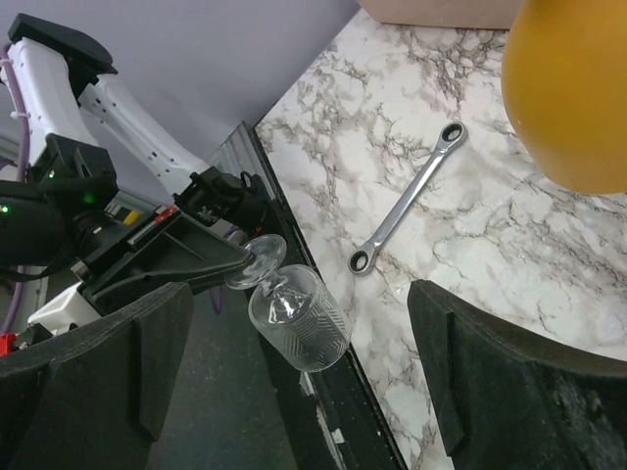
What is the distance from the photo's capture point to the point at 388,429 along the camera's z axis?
1.353ft

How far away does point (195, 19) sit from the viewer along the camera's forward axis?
703 mm

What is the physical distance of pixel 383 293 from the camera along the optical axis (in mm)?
472

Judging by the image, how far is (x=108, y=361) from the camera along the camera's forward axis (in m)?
0.087

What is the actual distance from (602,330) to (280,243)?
0.918 ft

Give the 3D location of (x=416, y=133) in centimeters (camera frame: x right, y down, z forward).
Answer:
(13.9, -14.2, 52.9)

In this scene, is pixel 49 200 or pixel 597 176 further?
pixel 49 200

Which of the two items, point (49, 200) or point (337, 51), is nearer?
point (49, 200)

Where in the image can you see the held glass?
(299, 315)

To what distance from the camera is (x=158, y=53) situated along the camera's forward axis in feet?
2.366

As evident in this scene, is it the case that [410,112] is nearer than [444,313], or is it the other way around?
[444,313]

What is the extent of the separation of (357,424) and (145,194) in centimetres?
72.2

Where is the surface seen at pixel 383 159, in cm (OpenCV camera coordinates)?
(9.7, -11.2, 55.2)

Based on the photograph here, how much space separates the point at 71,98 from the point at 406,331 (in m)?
0.484

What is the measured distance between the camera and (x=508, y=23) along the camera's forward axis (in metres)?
0.472

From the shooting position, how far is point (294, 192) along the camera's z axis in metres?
0.659

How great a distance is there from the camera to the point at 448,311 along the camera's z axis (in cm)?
10.6

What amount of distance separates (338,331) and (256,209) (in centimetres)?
37.2
